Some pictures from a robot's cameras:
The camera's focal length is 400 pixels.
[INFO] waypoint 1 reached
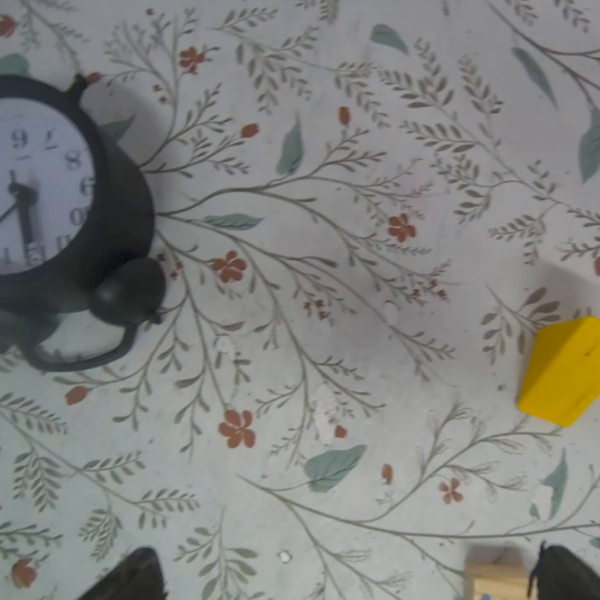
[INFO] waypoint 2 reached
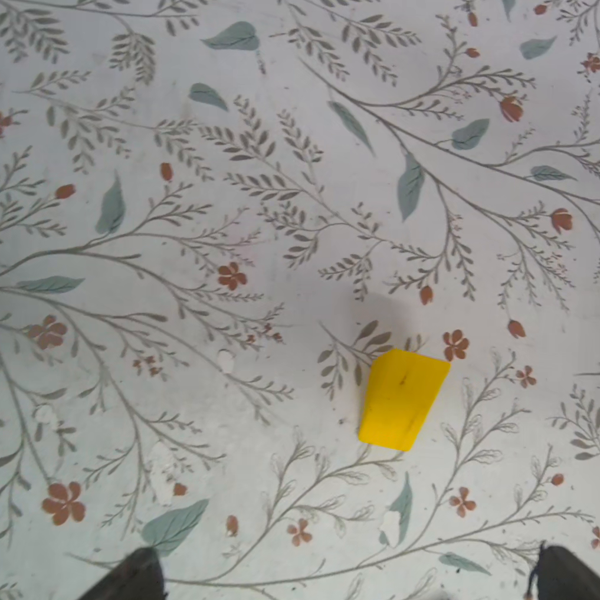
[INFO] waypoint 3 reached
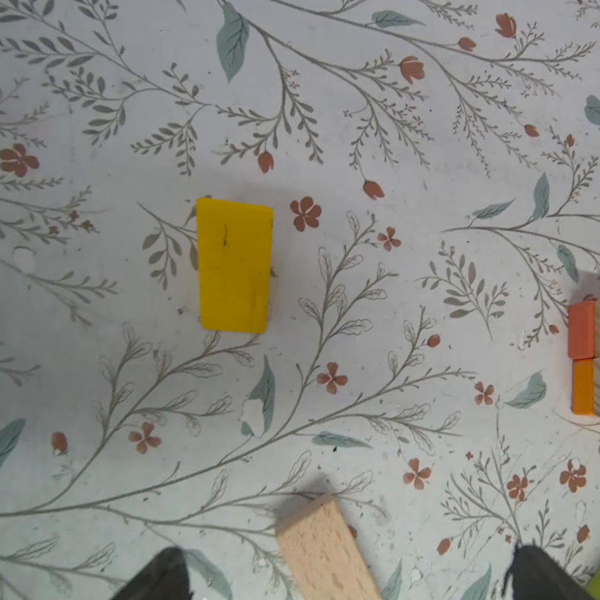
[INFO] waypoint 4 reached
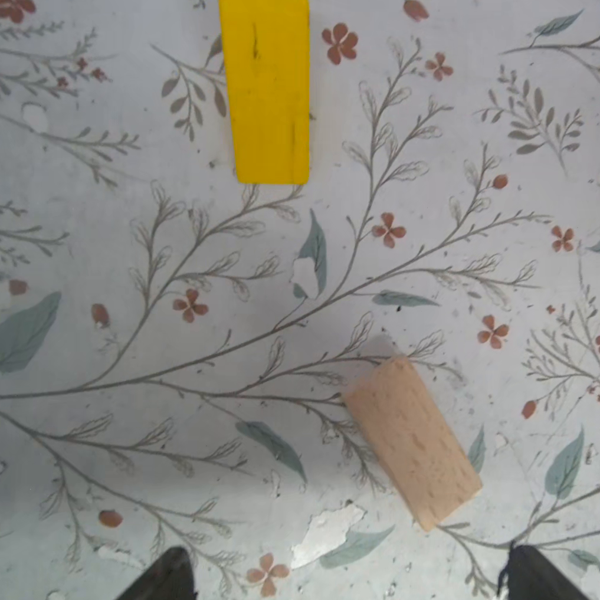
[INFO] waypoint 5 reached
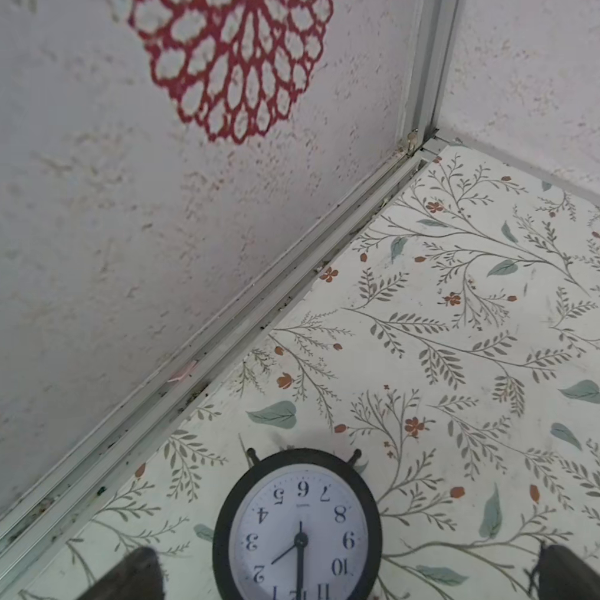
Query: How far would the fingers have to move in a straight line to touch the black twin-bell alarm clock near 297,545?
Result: 13 cm from the fingertips.
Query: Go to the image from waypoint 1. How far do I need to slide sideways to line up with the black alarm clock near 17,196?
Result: 14 cm left.
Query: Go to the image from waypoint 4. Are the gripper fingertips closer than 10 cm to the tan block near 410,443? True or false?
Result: True.
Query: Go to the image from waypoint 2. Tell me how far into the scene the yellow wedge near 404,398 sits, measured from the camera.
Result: Close to 19 cm.
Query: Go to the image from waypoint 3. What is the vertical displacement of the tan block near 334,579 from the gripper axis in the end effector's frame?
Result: Nudge it 8 cm down.
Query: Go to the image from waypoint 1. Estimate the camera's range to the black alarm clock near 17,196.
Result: I'd say 17 cm.
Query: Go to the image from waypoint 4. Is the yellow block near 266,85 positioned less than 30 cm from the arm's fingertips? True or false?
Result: True.
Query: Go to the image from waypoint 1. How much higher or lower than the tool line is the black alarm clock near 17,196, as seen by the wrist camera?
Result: It's 6 cm up.
